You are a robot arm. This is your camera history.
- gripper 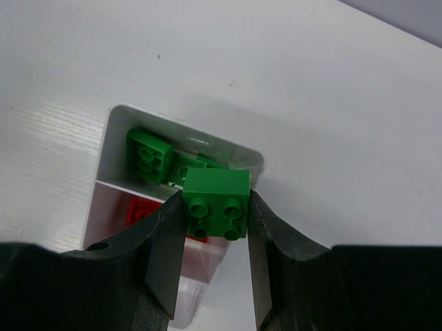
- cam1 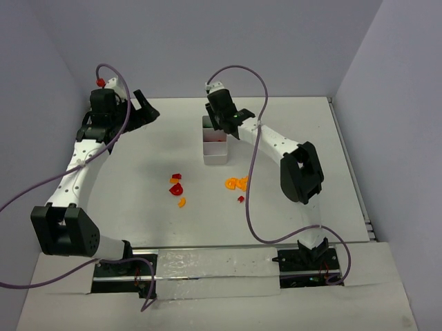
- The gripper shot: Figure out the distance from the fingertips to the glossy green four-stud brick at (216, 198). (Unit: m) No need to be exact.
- 0.02 meters away.
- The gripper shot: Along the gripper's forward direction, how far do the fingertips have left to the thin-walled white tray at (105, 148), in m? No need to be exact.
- About 0.03 meters.
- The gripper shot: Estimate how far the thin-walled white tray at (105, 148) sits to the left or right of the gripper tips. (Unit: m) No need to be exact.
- Should be 0.07 meters to the left.
